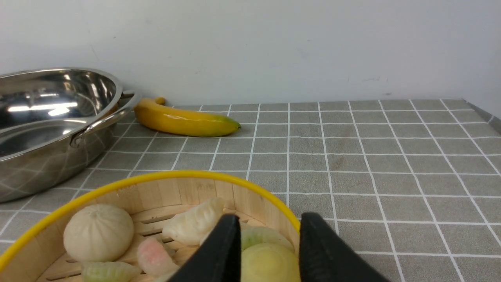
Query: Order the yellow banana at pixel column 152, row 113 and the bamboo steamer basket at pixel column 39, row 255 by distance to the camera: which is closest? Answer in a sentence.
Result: It's the bamboo steamer basket.
